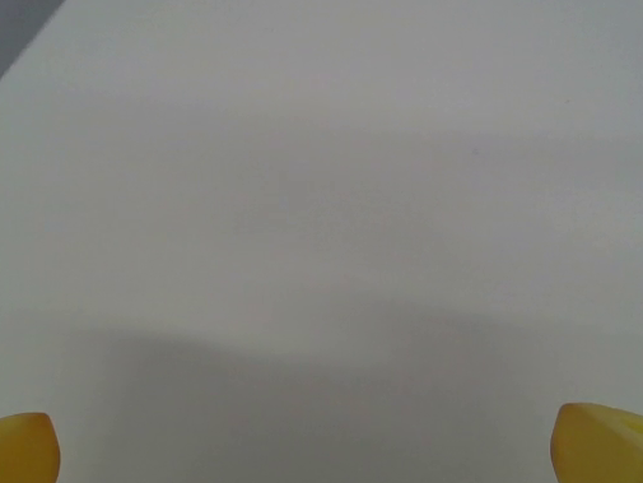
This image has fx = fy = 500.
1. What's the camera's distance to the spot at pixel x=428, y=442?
About 14 centimeters.
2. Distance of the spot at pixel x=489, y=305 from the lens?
I'd say 17 centimeters.
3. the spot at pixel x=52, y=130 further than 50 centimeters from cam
No.
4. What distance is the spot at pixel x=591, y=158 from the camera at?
About 20 centimeters.
